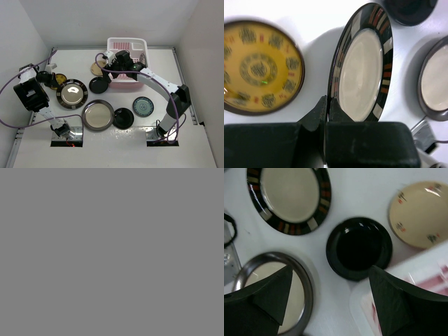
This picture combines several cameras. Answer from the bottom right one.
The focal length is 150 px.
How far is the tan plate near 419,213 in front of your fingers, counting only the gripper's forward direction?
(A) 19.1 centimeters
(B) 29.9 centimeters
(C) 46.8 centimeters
A
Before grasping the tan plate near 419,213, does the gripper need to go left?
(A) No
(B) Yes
A
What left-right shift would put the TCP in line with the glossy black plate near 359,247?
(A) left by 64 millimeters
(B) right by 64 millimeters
B
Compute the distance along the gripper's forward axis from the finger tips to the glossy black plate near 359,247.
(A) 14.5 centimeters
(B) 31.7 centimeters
A
